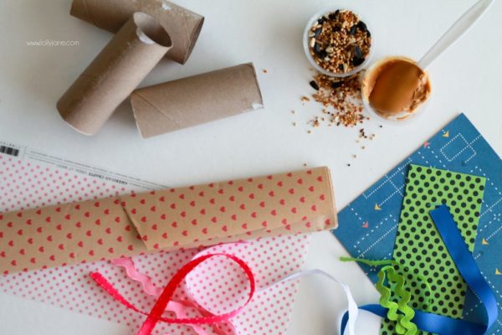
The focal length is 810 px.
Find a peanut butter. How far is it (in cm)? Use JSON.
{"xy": [396, 87], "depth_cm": 65.8}
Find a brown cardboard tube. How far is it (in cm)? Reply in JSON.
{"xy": [196, 100], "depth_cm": 64.6}
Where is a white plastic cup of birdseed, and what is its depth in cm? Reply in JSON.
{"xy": [309, 40], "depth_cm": 67.0}
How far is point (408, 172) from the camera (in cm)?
68.5
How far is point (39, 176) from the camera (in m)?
0.677
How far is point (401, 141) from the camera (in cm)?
68.5
